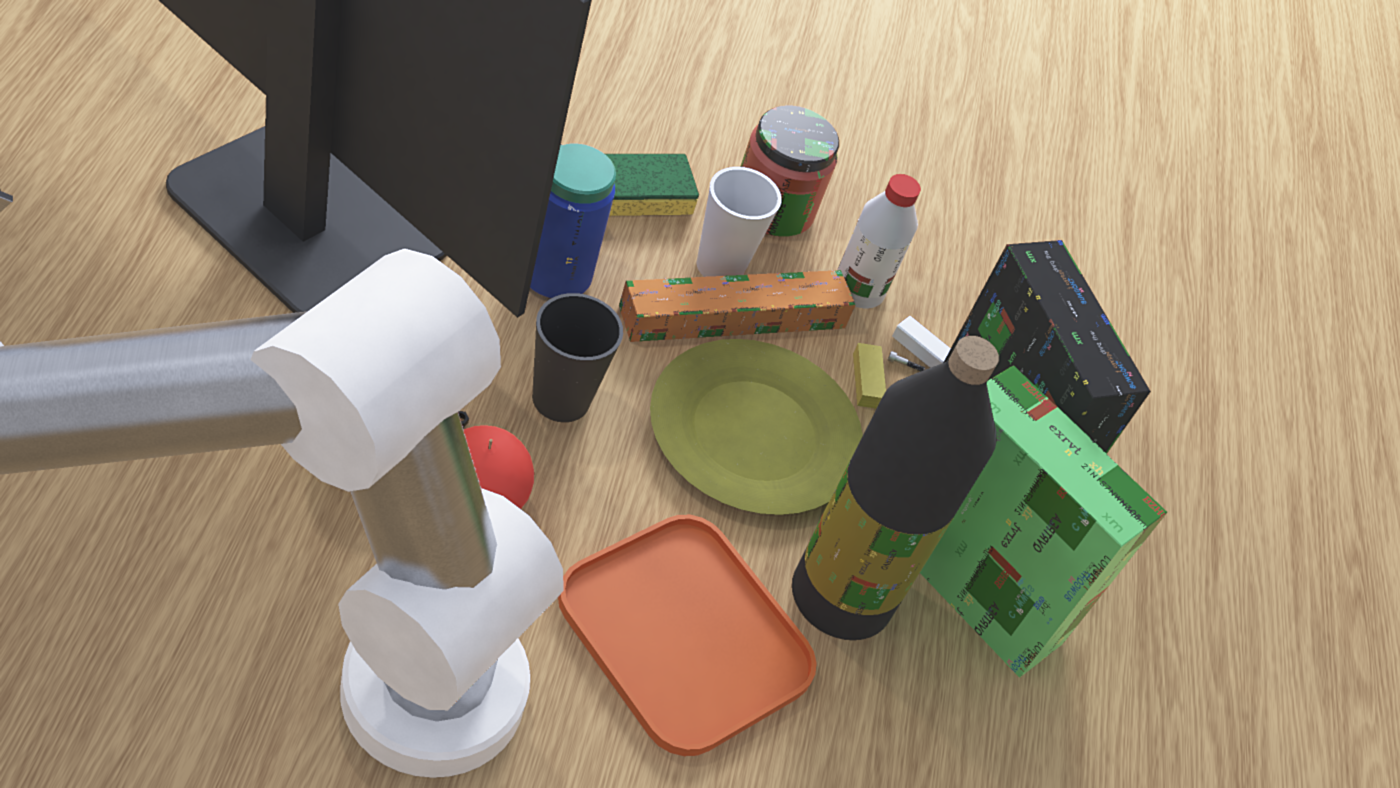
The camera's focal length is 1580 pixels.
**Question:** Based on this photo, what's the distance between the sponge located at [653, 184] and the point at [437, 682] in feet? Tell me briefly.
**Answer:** Between the sponge located at [653, 184] and the point at [437, 682], the distance is 2.1 feet.

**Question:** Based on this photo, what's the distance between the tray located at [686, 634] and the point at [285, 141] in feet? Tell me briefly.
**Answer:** Between the tray located at [686, 634] and the point at [285, 141], the distance is 1.7 feet.

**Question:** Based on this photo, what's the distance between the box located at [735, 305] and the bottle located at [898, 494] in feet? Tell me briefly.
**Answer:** Between the box located at [735, 305] and the bottle located at [898, 494], the distance is 1.2 feet.

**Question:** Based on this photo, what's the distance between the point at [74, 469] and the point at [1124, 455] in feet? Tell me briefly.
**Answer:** Between the point at [74, 469] and the point at [1124, 455], the distance is 3.0 feet.

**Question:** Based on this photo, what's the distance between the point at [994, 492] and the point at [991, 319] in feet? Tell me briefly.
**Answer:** Between the point at [994, 492] and the point at [991, 319], the distance is 0.6 feet.

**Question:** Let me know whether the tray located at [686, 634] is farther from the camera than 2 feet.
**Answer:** yes

